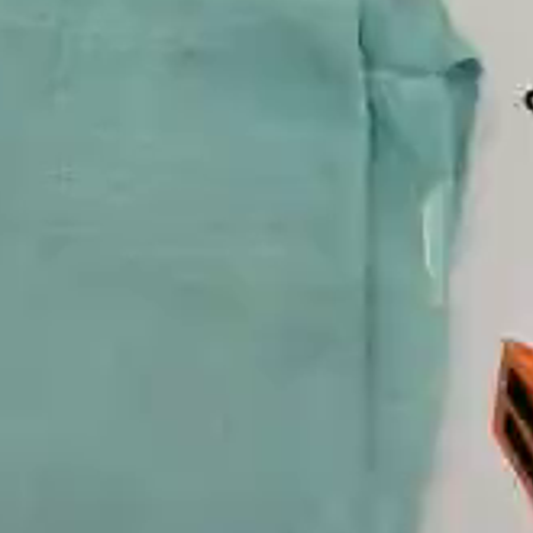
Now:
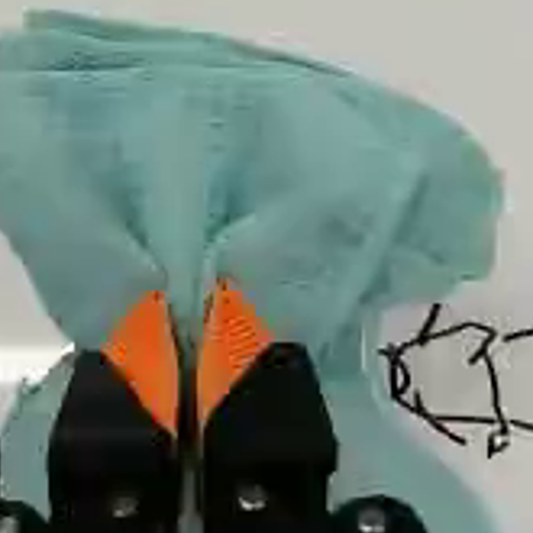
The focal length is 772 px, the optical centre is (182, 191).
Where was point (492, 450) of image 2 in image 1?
out of view
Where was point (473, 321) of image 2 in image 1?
out of view
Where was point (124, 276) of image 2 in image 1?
moved
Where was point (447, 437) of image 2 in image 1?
out of view
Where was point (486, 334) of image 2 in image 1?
out of view
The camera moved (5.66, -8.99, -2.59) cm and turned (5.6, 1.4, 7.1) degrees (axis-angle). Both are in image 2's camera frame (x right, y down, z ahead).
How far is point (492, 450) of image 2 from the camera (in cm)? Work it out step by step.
Same point in image 1: out of view, so can't triangulate
Depth by eye ≈ 26.6 cm
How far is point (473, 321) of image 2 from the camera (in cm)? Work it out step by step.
Same point in image 1: out of view, so can't triangulate
Depth by eye ≈ 28.4 cm
